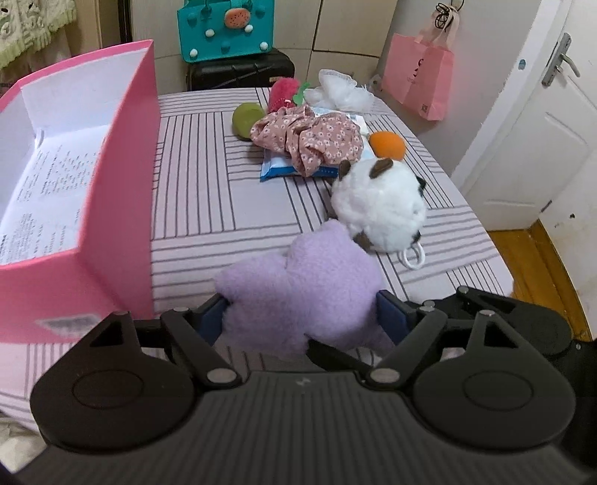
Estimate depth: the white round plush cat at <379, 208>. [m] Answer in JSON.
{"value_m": 0.196}
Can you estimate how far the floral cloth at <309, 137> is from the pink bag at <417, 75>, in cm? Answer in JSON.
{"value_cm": 85.1}
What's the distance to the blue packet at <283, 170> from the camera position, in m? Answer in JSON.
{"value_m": 0.262}
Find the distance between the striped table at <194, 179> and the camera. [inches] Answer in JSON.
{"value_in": 10.1}
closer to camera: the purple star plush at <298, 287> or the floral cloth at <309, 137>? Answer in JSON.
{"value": "purple star plush"}
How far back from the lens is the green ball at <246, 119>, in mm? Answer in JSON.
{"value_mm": 281}
